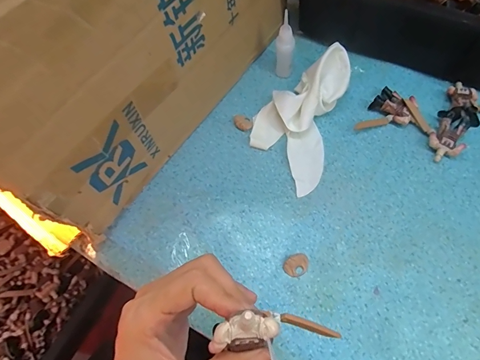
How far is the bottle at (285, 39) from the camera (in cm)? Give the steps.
Edges: (285, 9), (285, 78)
Physical size ≈ 8.4 cm
Size in the image = 78 − 9 = 69 px
Focal length ≈ 330 px
Distance from the camera = focal length × physical size ÷ size in the image = 330 × 8.4 ÷ 69 = 40.2 cm
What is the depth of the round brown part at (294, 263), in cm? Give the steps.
Edges: (282, 265), (308, 265)
Physical size ≈ 2.5 cm
Size in the image = 308 − 282 = 26 px
Distance from the camera = focal length × physical size ÷ size in the image = 330 × 2.5 ÷ 26 = 31.7 cm
